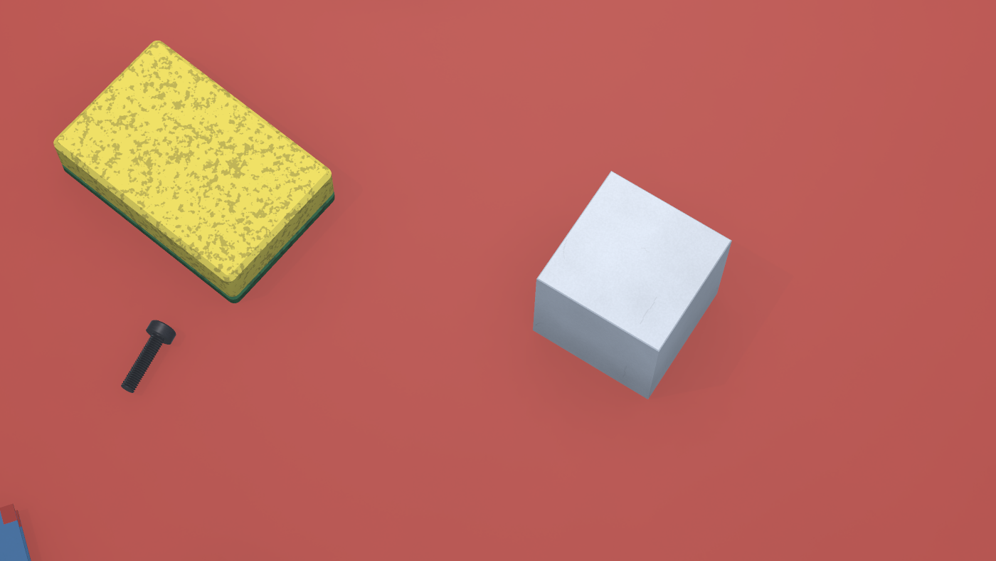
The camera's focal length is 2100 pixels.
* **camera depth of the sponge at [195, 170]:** 84.8 centimetres.
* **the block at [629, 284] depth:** 79.9 centimetres.
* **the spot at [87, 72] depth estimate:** 89.3 centimetres.
